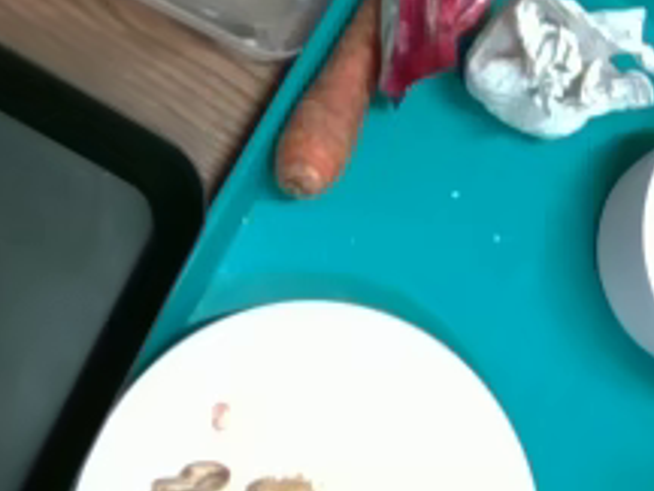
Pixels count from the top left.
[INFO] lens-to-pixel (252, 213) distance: 15.4 in
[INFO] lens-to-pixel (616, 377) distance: 17.6 in
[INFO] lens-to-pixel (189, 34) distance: 15.5 in
